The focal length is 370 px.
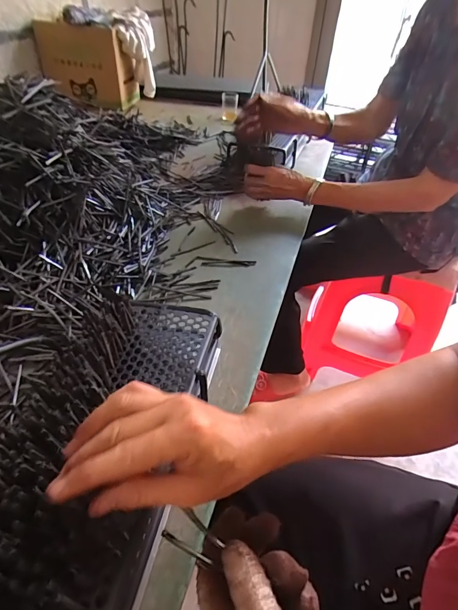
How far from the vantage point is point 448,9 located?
0.73m

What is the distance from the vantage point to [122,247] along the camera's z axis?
0.63 m

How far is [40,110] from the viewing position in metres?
0.65

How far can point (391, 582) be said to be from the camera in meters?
0.33

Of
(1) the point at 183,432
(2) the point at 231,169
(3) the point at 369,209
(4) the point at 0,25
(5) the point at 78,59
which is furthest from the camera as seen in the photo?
(5) the point at 78,59

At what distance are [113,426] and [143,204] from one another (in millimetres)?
566

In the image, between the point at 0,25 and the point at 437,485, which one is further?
the point at 0,25

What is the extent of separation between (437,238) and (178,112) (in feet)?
3.24

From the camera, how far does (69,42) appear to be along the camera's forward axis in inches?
50.28

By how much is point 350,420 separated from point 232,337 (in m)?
0.25

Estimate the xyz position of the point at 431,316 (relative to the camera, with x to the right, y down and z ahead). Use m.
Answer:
(0.556, 0.032, 1.012)

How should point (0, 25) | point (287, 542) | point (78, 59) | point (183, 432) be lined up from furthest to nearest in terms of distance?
point (78, 59)
point (0, 25)
point (287, 542)
point (183, 432)

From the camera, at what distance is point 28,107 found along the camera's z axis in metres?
0.64

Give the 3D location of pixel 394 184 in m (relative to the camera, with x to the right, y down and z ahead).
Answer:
(0.319, -0.232, 0.711)

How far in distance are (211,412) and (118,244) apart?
1.475ft

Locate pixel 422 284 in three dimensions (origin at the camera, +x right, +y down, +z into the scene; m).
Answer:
(0.498, -0.052, 0.950)

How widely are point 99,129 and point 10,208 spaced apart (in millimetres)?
433

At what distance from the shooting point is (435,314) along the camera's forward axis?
3.310 feet

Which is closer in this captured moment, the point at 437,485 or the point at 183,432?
the point at 183,432

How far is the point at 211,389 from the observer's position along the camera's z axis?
454mm

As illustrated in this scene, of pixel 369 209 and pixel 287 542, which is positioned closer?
pixel 287 542

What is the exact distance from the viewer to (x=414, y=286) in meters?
0.96

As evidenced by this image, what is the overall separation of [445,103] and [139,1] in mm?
1809
